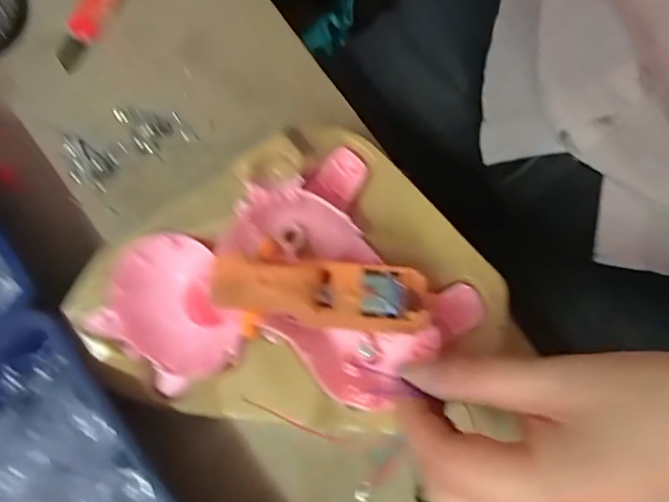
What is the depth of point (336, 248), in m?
0.234
